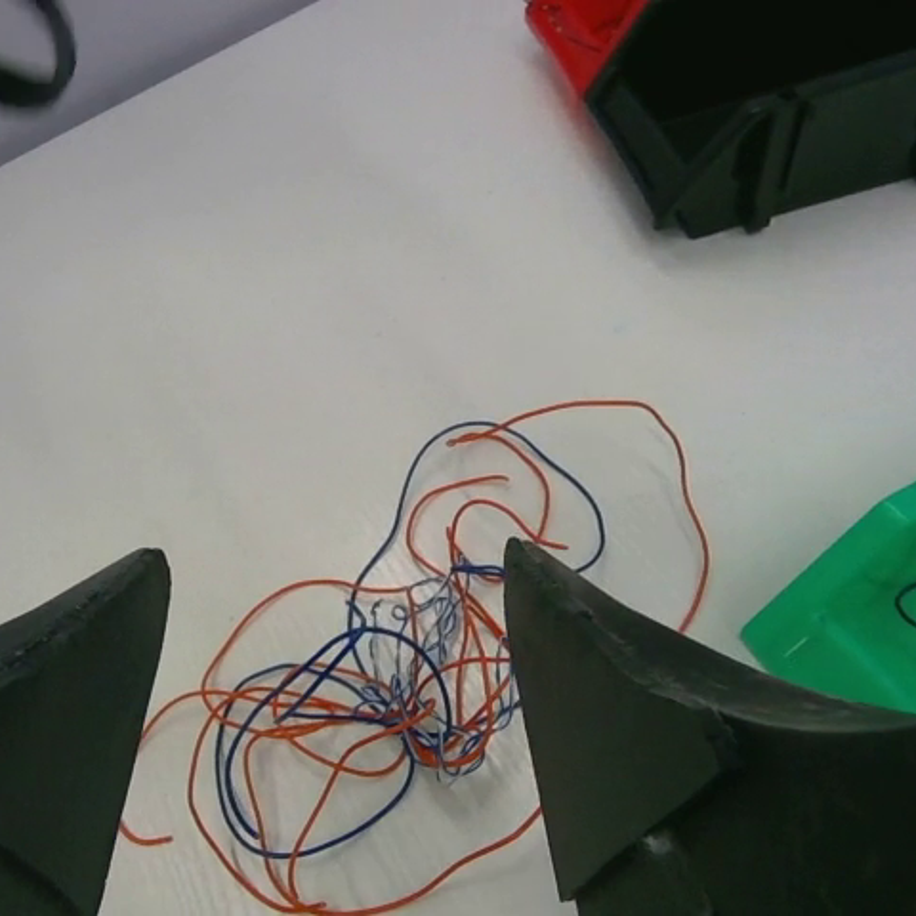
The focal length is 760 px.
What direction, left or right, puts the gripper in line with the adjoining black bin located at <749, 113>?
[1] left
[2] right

2

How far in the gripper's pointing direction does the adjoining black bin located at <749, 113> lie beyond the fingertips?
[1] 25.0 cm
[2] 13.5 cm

1

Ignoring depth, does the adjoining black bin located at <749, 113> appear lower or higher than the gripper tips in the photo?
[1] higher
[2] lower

1

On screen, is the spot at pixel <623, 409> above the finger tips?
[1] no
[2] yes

2

